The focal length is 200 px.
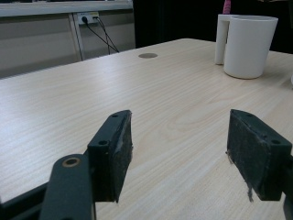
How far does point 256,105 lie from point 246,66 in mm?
96

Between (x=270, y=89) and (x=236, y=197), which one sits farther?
(x=270, y=89)

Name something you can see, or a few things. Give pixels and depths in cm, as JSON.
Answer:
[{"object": "cup", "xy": [247, 44], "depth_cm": 30.4}]

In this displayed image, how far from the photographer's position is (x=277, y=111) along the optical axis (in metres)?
0.243

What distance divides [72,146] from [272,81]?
32.7 cm

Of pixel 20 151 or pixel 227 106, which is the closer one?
pixel 20 151

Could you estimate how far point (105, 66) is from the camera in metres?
0.435

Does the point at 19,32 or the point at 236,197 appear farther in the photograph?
the point at 19,32

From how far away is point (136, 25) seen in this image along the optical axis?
4.698 feet

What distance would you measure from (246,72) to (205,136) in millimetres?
187

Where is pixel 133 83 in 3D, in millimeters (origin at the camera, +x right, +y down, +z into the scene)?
(-22, -44, 343)

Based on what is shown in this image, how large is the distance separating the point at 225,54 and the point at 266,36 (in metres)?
0.074

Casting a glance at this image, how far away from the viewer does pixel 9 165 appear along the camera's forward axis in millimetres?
189

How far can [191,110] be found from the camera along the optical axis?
25.6 cm

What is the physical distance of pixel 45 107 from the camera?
0.929 feet

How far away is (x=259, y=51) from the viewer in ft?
1.007

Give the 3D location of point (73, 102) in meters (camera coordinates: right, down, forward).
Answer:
(-0.103, -0.011, 0.294)

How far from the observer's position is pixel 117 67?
0.428 meters
